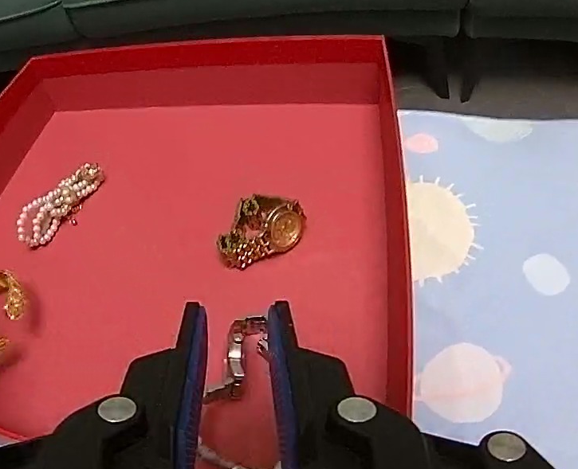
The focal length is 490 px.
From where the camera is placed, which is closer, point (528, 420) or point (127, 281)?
point (528, 420)

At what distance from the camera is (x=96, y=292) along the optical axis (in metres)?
0.23

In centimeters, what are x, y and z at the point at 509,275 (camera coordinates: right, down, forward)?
(10.3, 2.1, 21.2)

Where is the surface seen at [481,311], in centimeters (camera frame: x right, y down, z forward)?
(8.5, 3.5, 20.3)

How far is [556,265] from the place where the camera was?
0.697 feet

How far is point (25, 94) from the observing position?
28.8 centimetres

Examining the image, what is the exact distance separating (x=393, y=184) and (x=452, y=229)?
4.2 centimetres

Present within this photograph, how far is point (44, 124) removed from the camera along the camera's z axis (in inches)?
12.40

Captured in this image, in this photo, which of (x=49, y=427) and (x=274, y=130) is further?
(x=274, y=130)

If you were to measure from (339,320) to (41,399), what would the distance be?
135mm

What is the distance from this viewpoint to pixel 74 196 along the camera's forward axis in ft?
0.85

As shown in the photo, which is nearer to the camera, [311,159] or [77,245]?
[77,245]

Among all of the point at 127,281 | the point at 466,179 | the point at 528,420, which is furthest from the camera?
the point at 466,179

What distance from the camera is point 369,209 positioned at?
247 mm

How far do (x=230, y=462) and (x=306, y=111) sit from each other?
0.21m

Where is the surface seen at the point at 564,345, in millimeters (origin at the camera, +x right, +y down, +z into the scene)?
(121, 51, 187)

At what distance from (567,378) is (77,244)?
247mm

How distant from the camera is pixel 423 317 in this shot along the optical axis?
204 millimetres

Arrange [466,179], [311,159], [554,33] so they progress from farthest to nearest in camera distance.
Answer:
[554,33] > [311,159] > [466,179]

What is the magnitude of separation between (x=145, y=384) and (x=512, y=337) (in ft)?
0.54

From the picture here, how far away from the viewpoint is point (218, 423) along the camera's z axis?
18.1cm

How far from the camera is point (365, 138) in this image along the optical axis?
28.1 centimetres
